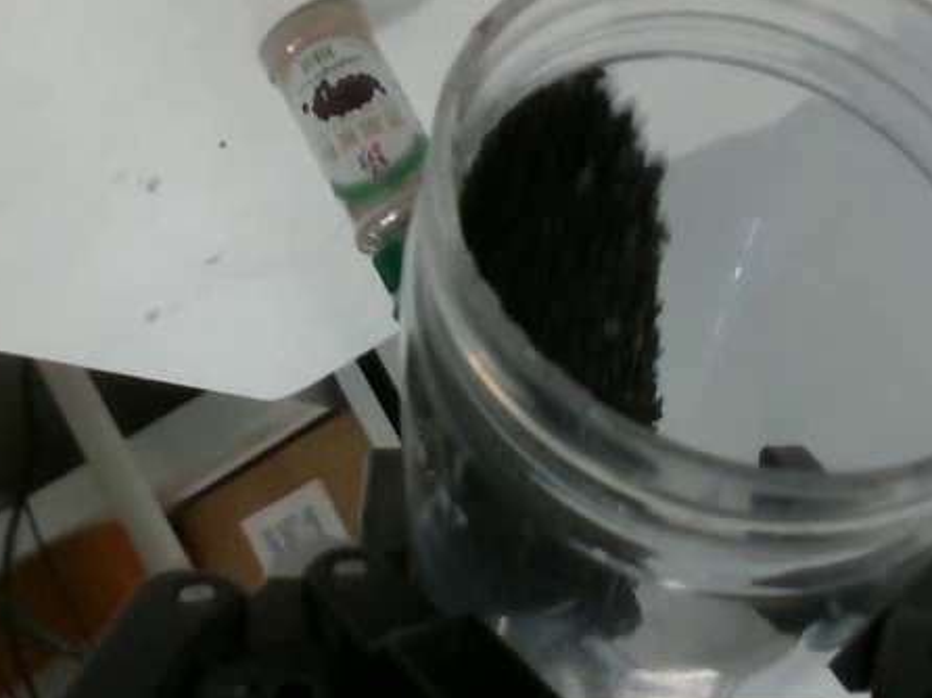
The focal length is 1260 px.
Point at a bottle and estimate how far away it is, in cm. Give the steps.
Position in the image: (356, 120)
Edges: (321, 162), (414, 114)
Size in the image = sqrt((414 - 321)**2 + (162 - 114)**2) = 105 px
Actual size ~ 3.3 cm
Distance from the camera = focal length * actual size / size in the image = 1260 * 3.3 / 105 = 39.6 cm
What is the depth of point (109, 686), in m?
0.12
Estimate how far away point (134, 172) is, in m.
0.45
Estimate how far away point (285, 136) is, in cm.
47.9
